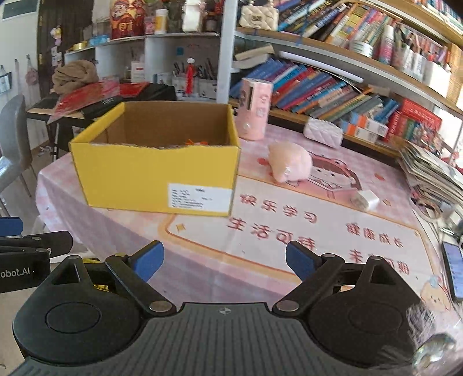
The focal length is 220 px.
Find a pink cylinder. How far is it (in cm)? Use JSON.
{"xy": [255, 108], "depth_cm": 51.1}
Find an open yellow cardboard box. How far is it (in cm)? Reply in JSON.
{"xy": [156, 179], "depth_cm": 28.1}
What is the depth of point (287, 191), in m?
0.397
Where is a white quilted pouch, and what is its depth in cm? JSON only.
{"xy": [323, 131], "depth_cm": 58.3}
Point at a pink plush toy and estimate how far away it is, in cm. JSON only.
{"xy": [289, 162], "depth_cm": 37.4}
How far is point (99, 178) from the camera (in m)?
0.273
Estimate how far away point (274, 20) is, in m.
0.512
